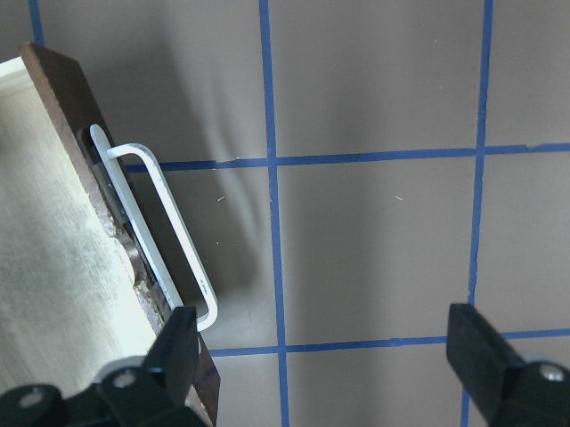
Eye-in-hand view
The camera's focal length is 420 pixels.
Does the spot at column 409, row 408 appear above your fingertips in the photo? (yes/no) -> no
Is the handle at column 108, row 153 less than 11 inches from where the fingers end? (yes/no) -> yes
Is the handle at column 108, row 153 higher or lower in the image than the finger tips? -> higher
